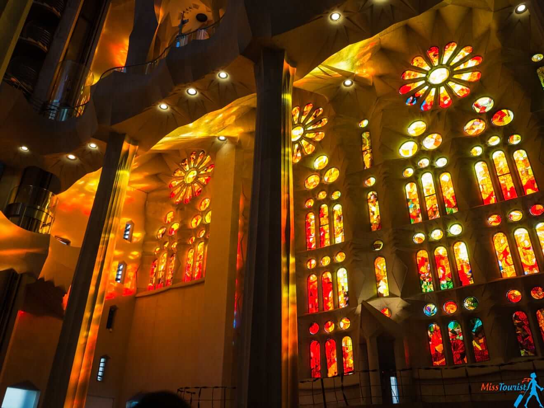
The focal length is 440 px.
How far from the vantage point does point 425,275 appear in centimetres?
1215

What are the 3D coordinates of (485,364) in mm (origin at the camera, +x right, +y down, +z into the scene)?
(4952, 3710, 10297)

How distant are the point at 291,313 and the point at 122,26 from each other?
17.3m

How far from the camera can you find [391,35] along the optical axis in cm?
1386

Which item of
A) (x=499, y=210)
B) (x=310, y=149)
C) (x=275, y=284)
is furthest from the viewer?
(x=310, y=149)

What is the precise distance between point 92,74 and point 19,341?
10068mm

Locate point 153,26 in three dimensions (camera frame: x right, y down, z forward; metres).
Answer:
(-3.62, -5.43, 13.63)

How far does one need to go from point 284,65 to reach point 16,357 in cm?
1220

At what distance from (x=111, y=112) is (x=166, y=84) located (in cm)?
196

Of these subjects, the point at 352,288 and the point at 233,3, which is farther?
the point at 352,288

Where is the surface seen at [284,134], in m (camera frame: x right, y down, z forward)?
(0.27, -1.43, 9.08)

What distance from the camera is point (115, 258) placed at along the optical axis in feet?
58.7

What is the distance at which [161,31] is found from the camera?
1650cm

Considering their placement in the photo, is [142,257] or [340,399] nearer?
[340,399]

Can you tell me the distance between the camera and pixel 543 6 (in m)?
8.56

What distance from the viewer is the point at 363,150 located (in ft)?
48.8

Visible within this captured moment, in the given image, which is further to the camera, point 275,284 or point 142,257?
point 142,257

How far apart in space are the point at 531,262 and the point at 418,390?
413cm

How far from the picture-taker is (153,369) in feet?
51.3

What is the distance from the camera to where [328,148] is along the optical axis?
15.6 meters

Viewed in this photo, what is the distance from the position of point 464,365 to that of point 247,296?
6136mm

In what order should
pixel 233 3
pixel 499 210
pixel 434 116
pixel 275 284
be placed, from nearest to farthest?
pixel 275 284 → pixel 233 3 → pixel 499 210 → pixel 434 116

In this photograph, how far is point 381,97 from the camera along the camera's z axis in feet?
47.7
